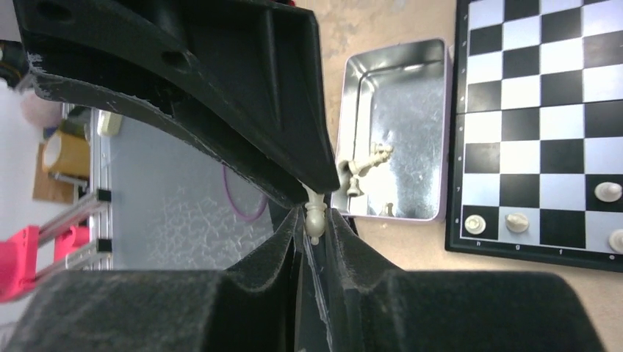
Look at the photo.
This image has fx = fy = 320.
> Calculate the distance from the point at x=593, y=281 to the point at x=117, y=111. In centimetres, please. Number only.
36.1
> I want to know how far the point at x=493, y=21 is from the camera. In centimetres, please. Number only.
33.0
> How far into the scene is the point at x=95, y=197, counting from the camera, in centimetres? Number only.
65.7
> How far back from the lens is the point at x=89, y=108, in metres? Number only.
0.850
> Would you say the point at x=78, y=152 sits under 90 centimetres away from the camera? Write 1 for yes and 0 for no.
0
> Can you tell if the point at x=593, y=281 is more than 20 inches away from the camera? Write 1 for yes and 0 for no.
0
